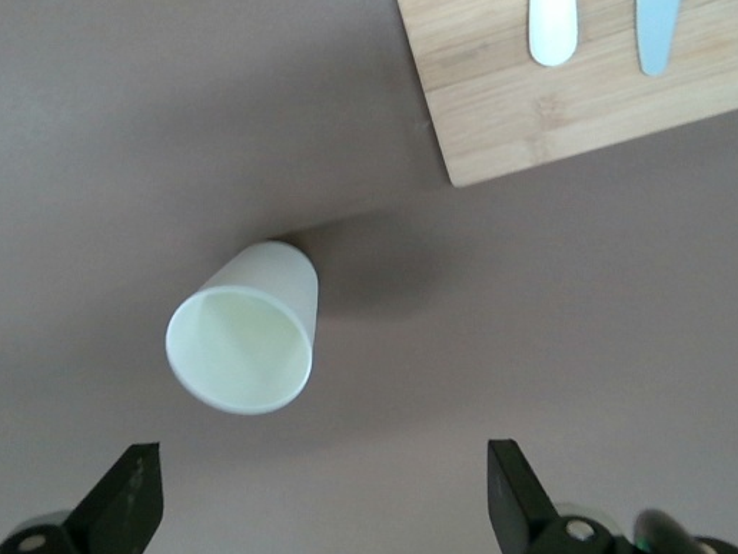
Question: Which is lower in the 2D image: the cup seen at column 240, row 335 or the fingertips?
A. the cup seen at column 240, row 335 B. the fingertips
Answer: B

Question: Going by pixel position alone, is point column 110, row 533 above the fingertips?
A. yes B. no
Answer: B

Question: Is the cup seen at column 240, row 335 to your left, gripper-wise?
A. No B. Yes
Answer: B

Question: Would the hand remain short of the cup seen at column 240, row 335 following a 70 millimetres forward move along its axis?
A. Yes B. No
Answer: A

